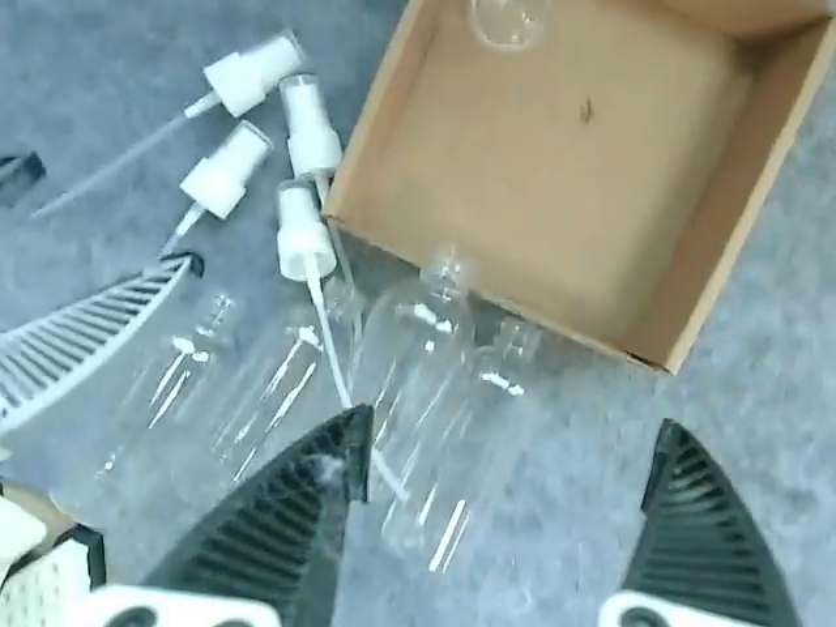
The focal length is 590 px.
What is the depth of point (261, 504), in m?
0.091
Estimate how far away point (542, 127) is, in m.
0.263
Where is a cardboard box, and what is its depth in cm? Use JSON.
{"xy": [588, 196], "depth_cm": 26.4}
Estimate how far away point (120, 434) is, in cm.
27.4
